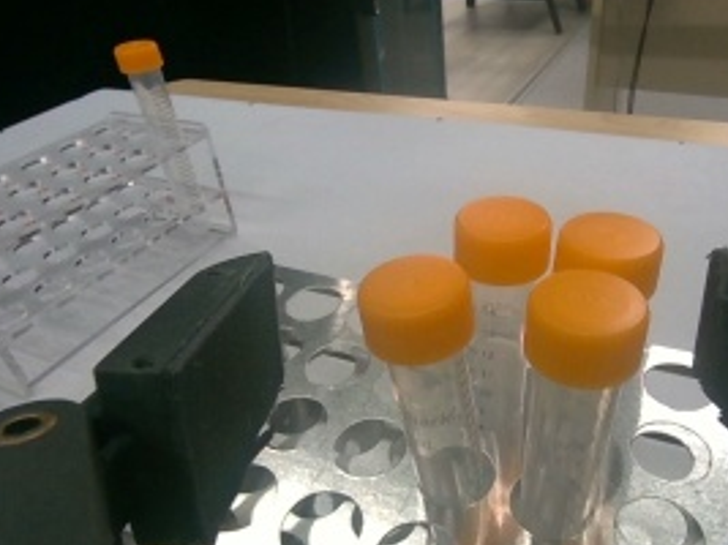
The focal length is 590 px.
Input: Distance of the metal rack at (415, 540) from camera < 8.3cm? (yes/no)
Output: no
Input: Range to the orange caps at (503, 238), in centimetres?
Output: 11.7
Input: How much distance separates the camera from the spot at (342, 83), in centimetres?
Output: 165.2
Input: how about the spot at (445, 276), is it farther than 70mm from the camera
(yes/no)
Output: yes
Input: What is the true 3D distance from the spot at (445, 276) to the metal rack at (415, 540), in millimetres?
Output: 62
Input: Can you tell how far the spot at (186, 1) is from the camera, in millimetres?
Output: 1483
